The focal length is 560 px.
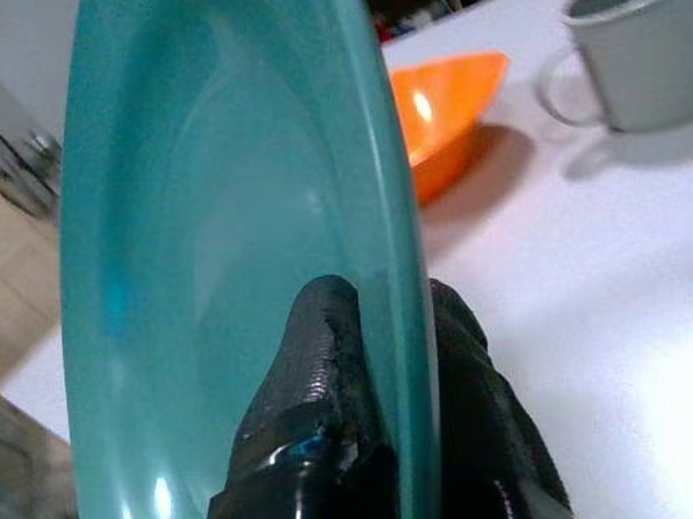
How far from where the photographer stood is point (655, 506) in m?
0.189

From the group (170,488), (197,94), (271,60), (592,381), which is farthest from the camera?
(592,381)

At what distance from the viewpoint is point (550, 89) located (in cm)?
43.3

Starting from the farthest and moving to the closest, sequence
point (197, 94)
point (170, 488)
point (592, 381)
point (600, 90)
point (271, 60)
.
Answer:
point (600, 90), point (592, 381), point (170, 488), point (197, 94), point (271, 60)

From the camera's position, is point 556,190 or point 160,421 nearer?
point 160,421

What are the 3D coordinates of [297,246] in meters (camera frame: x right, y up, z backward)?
(-0.011, 0.003, -0.119)

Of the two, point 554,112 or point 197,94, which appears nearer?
point 197,94

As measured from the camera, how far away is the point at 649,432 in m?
0.209

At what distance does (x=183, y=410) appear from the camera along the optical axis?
0.592ft

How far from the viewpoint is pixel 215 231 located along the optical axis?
0.508 feet

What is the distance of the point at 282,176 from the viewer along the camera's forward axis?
0.121 m

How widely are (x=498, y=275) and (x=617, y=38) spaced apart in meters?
0.141

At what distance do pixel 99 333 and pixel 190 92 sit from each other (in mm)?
106

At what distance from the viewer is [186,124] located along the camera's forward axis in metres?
0.158

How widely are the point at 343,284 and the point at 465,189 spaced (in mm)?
338

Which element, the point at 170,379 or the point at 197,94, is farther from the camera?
the point at 170,379

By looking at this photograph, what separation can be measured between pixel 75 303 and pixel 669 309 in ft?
0.805

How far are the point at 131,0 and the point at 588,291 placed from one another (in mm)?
235

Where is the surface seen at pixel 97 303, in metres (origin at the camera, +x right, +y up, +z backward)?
(-0.094, -0.017, -0.205)

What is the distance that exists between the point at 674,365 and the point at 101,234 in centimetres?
22.7

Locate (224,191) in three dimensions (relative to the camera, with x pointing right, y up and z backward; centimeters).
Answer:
(-3.3, 1.8, -14.6)

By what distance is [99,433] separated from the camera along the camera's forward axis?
202mm

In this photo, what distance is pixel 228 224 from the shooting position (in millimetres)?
147
